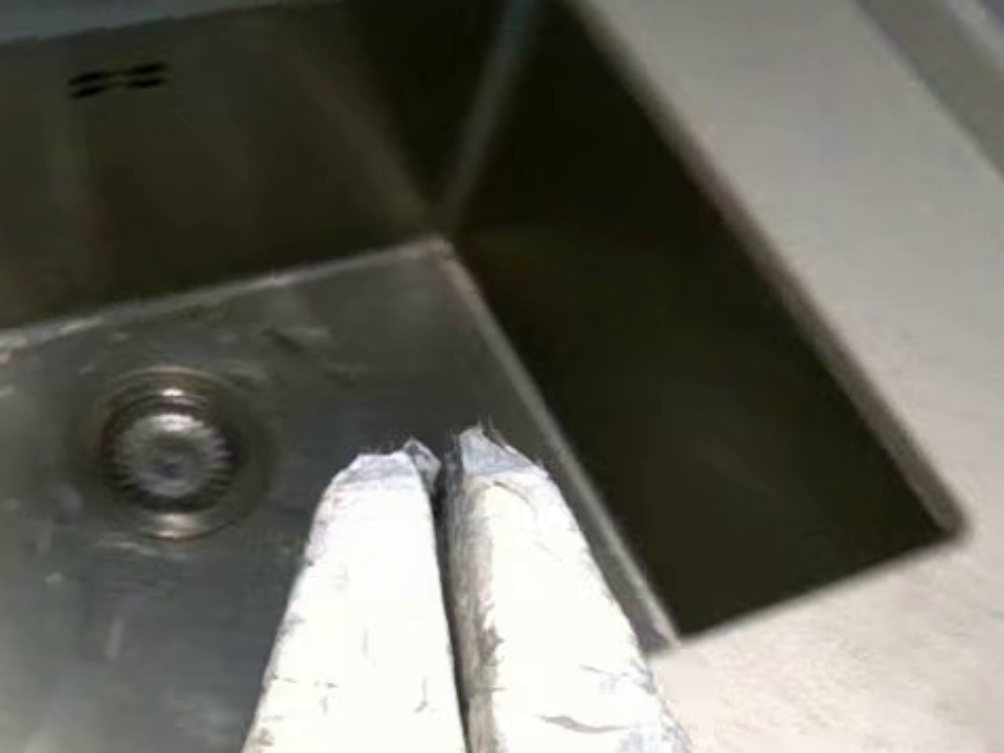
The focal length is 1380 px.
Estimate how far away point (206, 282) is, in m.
0.852
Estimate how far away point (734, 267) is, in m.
0.680
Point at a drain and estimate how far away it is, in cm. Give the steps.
Position in the image: (172, 434)
Edges: (108, 492), (246, 409)
Size in the image = sqrt((246 - 108)^2 + (492 - 409)^2) = 161 px
Actual size ≈ 9.9 cm
Distance = focal length * actual size / size in the image = 1380 * 9.9 / 161 = 84.9 cm
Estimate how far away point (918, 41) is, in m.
0.736
